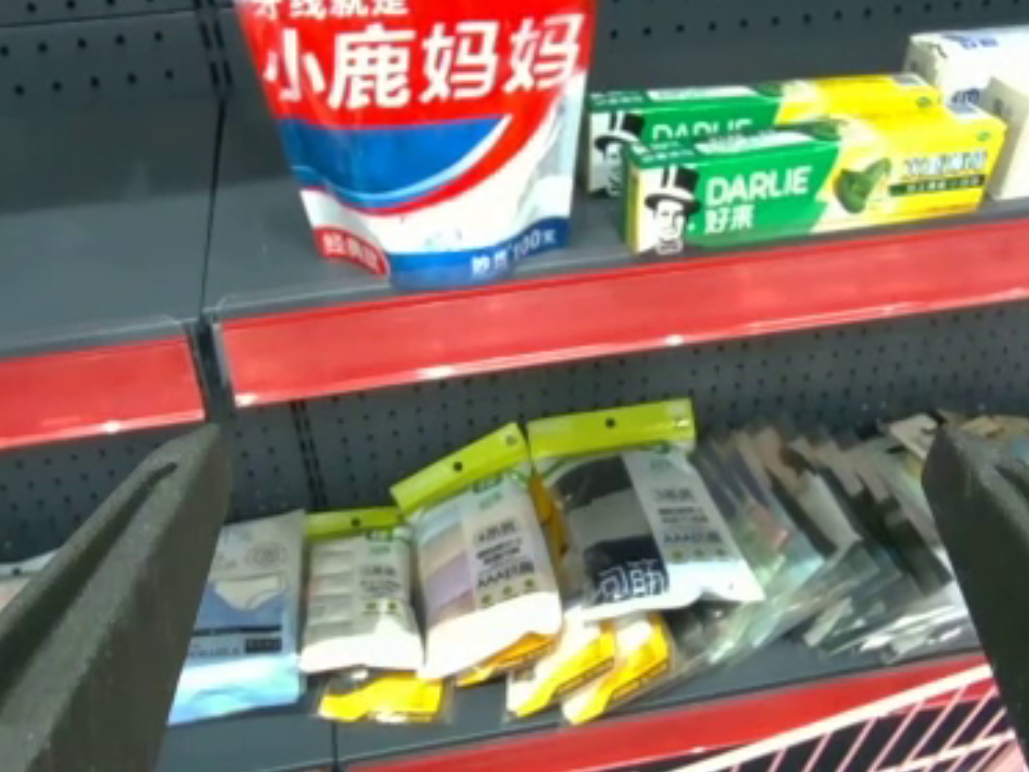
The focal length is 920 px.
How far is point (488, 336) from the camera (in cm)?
43.7
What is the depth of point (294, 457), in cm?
87.2
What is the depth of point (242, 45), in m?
0.63
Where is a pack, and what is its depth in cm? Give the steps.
Position in the image: (485, 574)
Edge pixels: (417, 564), (541, 536)
Size in pixels = √((541 − 417)² + (564 − 536)²) = 127 px
Real size ≈ 11.7 cm
Distance = focal length × real size / size in pixels = 920 × 11.7 / 127 = 84.8 cm
